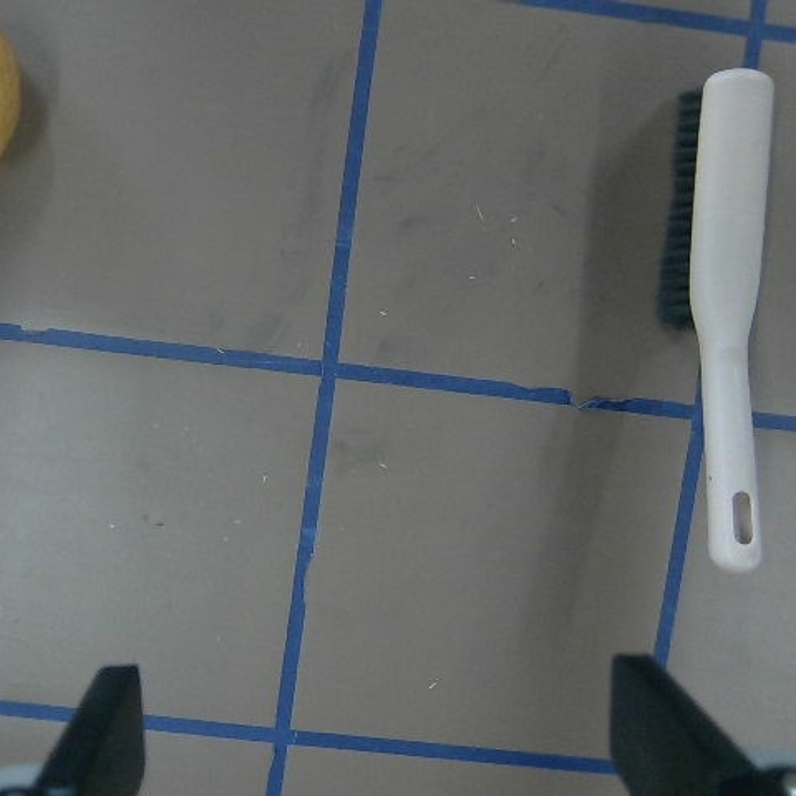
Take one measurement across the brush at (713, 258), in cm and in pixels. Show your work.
Actual size ≈ 26.3 cm
Edges: (707, 512), (719, 73)
Size in the image = √((719 - 707)² + (512 - 73)²) = 439 px
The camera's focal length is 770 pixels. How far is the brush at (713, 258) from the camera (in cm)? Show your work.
Depth = focal length × actual size / size in the image = 770 × 26.3 / 439 = 46.1 cm
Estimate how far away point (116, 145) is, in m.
0.461
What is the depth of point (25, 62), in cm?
45.8
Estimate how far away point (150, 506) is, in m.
0.480
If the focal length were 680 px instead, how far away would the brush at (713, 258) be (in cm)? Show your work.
Depth = focal length × actual size / size in the image = 680 × 26.3 / 439 = 40.7 cm
